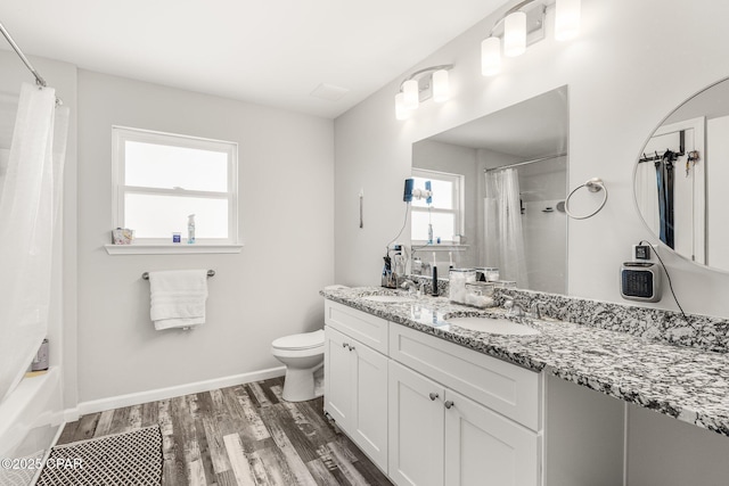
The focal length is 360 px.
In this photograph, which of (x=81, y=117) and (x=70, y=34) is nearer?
(x=70, y=34)

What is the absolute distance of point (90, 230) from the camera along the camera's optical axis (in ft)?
8.00

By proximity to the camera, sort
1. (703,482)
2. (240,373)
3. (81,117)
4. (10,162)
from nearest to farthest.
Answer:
1. (703,482)
2. (10,162)
3. (81,117)
4. (240,373)

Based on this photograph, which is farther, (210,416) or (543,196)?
(210,416)

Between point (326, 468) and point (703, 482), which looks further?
point (326, 468)

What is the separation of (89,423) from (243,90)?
8.34ft

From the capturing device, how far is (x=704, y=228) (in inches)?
44.3

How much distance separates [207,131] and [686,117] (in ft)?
9.45

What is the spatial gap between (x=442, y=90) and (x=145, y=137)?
2.18 meters

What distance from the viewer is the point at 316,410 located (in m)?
2.46

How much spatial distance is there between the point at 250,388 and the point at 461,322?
2018mm

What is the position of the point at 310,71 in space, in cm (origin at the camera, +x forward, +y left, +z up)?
(248, 38, 120)

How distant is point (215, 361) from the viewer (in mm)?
2869

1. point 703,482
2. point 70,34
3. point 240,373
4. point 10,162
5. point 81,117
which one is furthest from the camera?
point 240,373

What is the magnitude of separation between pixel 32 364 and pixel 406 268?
2.31 m

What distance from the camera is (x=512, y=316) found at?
155cm

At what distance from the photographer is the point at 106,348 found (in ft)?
8.21

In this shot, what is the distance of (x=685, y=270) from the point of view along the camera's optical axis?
1.18 m

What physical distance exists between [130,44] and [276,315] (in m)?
2.17

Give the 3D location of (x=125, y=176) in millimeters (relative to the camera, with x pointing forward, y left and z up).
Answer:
(2611, 1748, 484)

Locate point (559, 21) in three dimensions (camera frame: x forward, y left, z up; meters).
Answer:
(1.44, -0.79, 0.90)

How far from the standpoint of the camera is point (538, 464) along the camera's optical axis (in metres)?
1.01

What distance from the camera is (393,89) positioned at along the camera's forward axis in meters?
2.58
